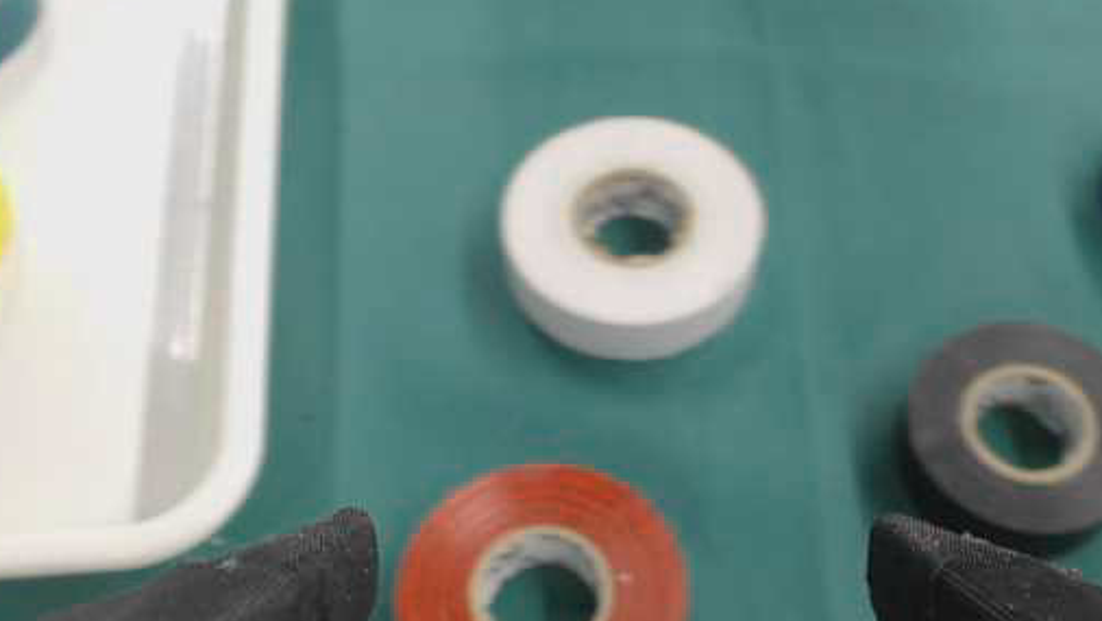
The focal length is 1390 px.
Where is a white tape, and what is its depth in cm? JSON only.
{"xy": [652, 303], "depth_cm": 39.6}
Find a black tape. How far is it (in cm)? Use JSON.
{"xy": [1033, 367], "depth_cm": 39.1}
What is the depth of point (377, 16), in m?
0.469
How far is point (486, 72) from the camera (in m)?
0.459
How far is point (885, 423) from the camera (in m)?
0.402
